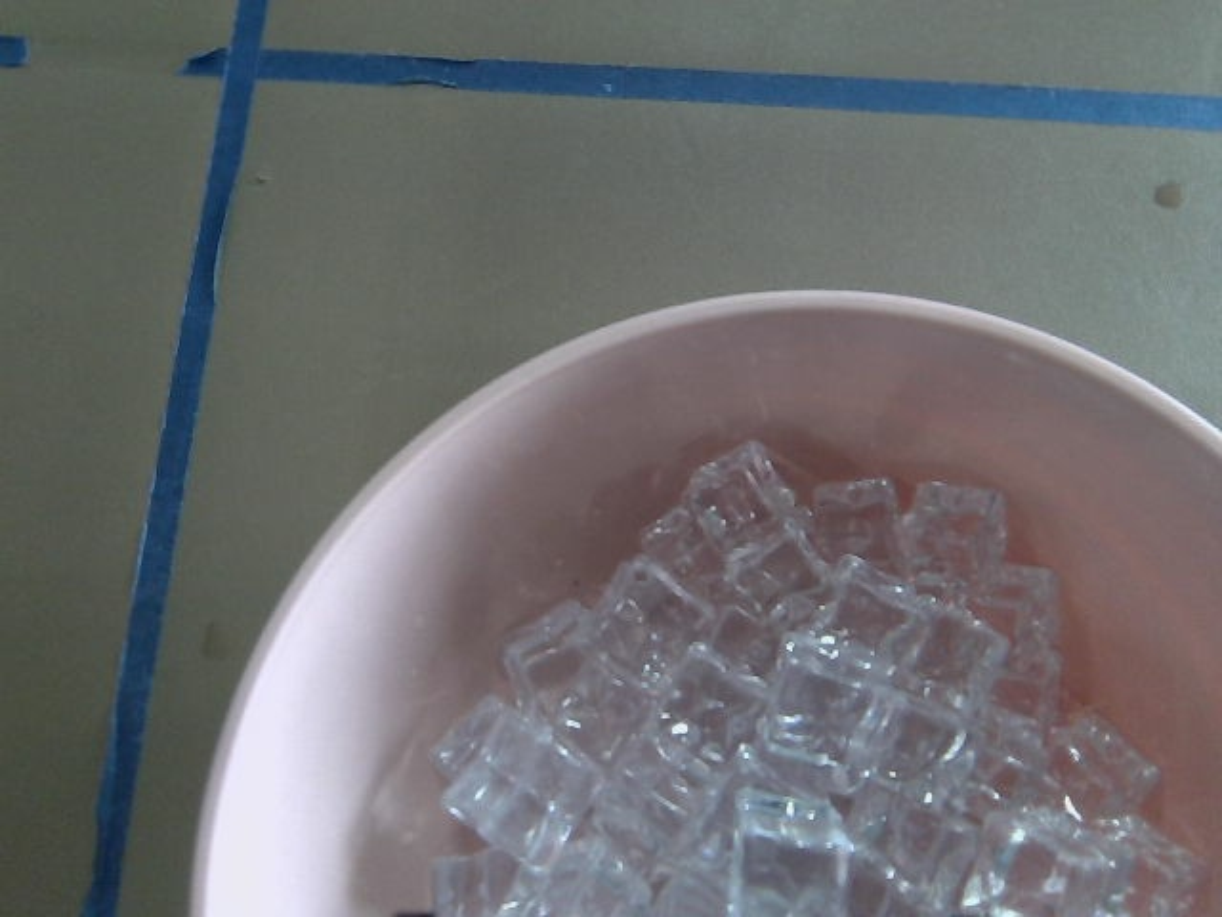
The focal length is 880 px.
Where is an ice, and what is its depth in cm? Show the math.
Location: (1100, 774)
Opposite edges: (1052, 733), (1134, 811)
Span in pixels = √((1134 - 1052)² + (811 - 733)²) = 113 px
True span ≈ 2.3 cm
Depth = focal length · true span / span in pixels = 880 · 2.3 / 113 = 17.9 cm
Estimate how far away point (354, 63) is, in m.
0.27
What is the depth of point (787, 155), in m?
0.26
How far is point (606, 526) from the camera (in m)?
0.21
